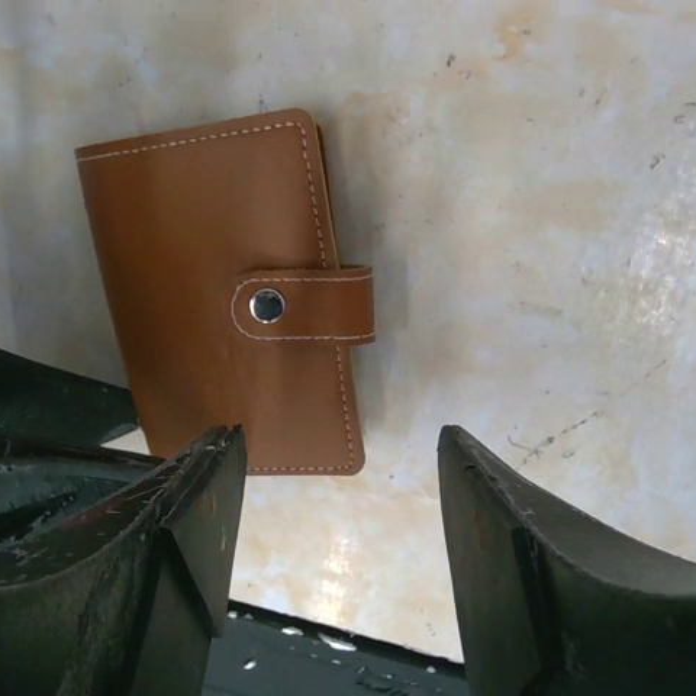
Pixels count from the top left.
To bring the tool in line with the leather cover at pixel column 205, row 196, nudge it left.
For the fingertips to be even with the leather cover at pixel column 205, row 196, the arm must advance 63 mm.
